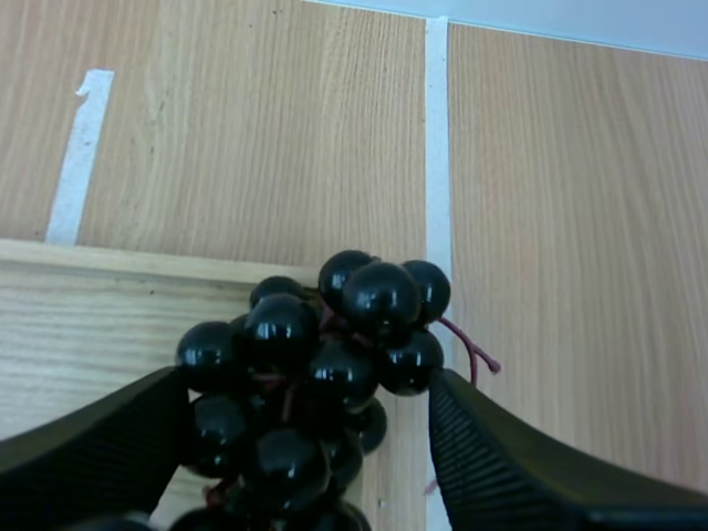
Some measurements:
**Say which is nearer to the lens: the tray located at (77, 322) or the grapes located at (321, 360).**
the grapes

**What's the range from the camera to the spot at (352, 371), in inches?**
4.3 in

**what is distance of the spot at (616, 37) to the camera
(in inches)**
9.5 in

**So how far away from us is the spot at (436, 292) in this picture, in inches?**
5.0 in

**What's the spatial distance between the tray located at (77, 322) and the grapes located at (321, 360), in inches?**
4.3 in

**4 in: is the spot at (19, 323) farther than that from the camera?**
yes

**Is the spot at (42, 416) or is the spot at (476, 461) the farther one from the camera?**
the spot at (42, 416)

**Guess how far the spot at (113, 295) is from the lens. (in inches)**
6.5 in

